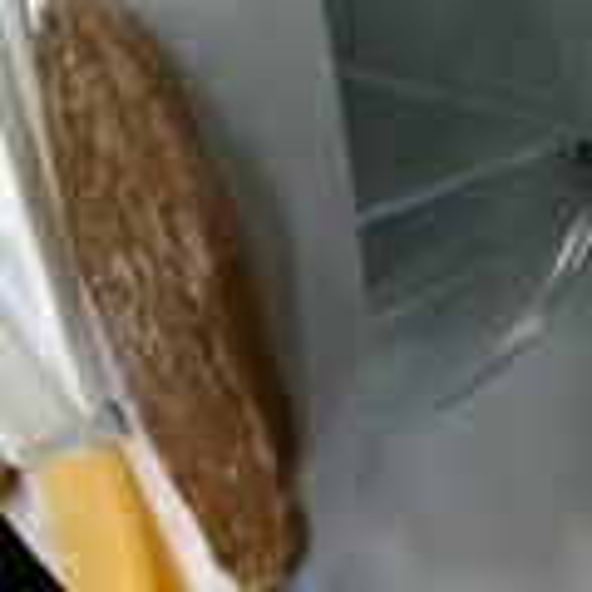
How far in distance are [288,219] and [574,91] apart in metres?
0.09

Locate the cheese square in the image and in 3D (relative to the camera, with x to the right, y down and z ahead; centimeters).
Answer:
[91, 525], at (-5.2, 4.7, 17.2)

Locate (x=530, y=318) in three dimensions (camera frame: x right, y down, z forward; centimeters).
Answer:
(4.9, 0.0, 17.4)

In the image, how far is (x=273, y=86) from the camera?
2.90 inches

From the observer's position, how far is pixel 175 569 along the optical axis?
0.513ft

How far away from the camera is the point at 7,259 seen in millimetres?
151

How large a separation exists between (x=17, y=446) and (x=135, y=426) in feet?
0.07

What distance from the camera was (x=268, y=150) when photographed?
0.07 metres

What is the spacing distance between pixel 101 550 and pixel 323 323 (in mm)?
110

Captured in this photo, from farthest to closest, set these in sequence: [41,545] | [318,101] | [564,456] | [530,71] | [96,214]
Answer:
[41,545], [564,456], [530,71], [96,214], [318,101]

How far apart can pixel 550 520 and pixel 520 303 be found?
0.06 m

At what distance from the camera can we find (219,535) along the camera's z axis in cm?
9.2

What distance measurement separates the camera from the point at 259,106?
7.3 cm

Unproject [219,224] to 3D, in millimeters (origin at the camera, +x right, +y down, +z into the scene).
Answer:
(-8, -7, 58)

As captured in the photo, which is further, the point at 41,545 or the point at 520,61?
the point at 41,545

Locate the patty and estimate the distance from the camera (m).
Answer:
[175,308], 0.079 m

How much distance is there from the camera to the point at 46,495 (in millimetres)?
199

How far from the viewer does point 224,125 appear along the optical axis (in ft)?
0.24

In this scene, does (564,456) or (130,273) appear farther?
(564,456)
